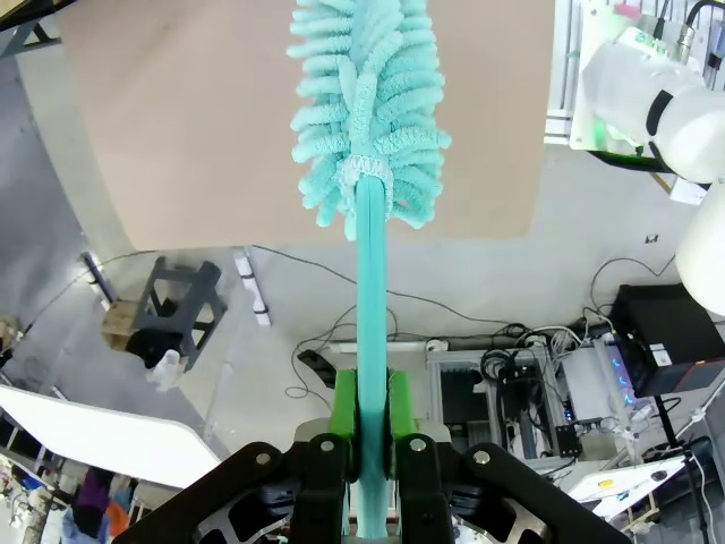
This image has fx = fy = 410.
Question: Find the distance between point (x=241, y=381) and the camera. Tell me briefly.
Answer: About 2.40 m.

Question: Roughly how far is point (x=625, y=450) from point (x=146, y=393) in the actual scene? Tell me briefly.
Answer: roughly 2.99 m

Question: I'd like the distance from the camera to point (x=625, y=450). Tell me briefly.
Answer: 1.45 m from the camera.

Question: Estimate the distance between the camera and point (x=77, y=39). Tell me briefly.
Answer: Somewhere near 0.36 m.

Question: What is the direct line distance between point (x=666, y=159) and point (x=232, y=49)? Answer in a sentence.
Answer: It's about 0.50 m.

Question: From where the camera is, is point (x=146, y=393) the more distant one compared to point (x=232, y=49)?
Answer: yes

Question: Please compute the straight-line distance between point (x=77, y=39) and point (x=651, y=510). Tell me briefly.
Answer: Approximately 4.65 m.

